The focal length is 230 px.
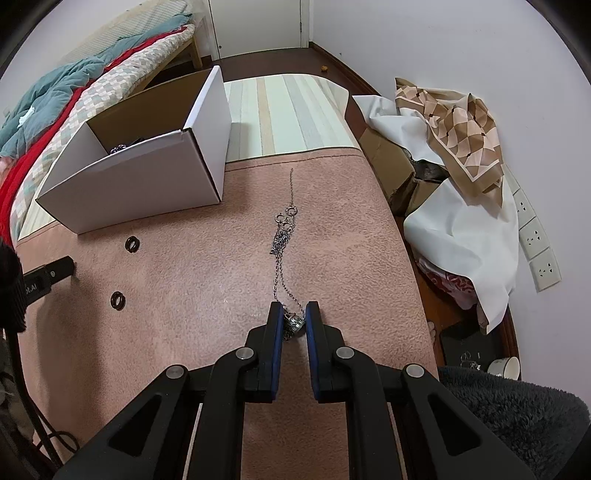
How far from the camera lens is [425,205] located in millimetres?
530

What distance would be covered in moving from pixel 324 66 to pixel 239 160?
1.612 meters

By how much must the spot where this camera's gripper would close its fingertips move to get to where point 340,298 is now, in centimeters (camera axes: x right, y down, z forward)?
(2.7, -0.8, 0.4)

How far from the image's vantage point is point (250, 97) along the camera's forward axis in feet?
0.795

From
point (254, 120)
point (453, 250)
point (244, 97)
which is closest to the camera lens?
point (254, 120)

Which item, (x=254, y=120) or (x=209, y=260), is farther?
(x=254, y=120)

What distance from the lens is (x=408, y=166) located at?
51.8 centimetres

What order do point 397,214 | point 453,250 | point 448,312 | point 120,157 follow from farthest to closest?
point 397,214 → point 448,312 → point 453,250 → point 120,157

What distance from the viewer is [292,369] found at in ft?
0.380

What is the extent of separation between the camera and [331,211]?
0.161 meters

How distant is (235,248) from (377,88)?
49.53 inches

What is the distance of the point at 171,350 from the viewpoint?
0.390 feet

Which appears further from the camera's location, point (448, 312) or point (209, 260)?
point (448, 312)

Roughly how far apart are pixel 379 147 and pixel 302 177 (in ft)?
1.879

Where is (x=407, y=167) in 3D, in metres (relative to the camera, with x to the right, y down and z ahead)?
(0.299, -0.220, 0.522)

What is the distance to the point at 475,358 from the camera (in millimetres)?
448

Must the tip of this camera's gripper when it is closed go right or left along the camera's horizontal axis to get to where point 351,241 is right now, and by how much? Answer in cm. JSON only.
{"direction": "right", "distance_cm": 3.7}

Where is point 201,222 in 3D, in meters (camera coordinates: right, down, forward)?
(-0.069, -0.021, 0.159)

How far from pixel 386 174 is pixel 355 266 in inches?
22.14

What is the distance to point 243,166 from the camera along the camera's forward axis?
0.600 ft

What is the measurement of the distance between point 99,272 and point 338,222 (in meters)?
0.203

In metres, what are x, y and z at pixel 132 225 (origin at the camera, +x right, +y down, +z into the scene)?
(-0.140, -0.022, 0.161)

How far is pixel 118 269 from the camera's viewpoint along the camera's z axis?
143mm

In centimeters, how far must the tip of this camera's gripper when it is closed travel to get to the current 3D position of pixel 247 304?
3.0

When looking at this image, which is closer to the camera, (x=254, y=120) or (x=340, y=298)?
(x=340, y=298)

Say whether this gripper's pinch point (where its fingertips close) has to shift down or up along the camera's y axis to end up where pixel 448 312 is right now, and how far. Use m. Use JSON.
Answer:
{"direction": "down", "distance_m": 0.141}

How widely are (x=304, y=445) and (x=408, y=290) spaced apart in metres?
0.116
